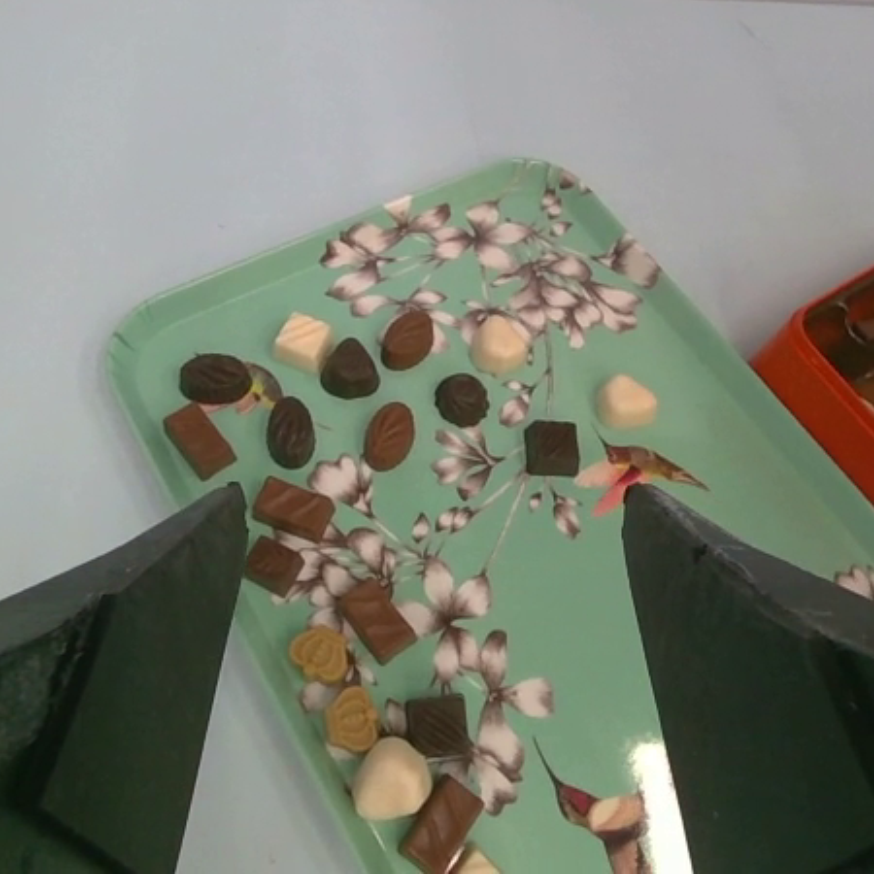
### The loose chocolates is how far from the camera? (in mm)
roughly 383 millimetres

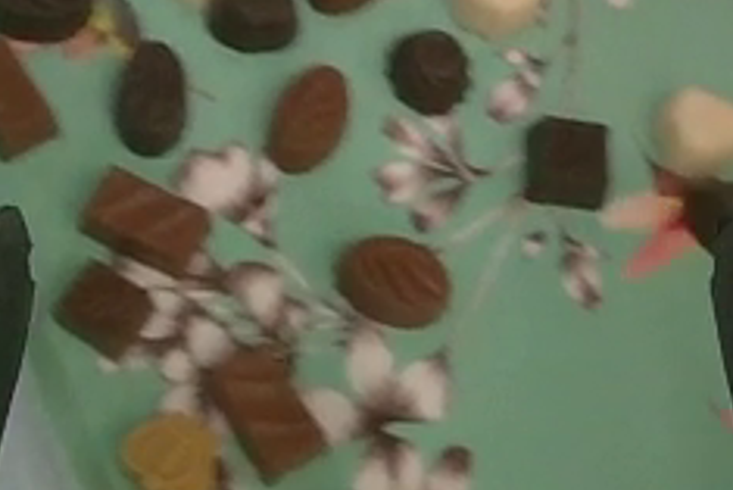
### The chocolate is how far from the camera? (in mm)
roughly 380 millimetres

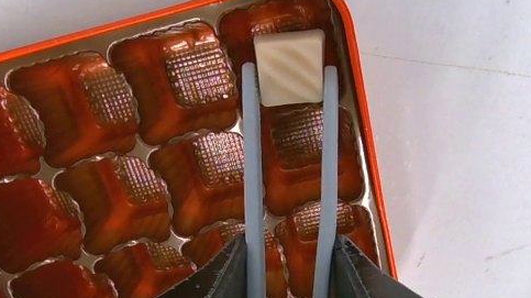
### The cream square chocolate is how far from the camera? (in mm)
roughly 137 millimetres

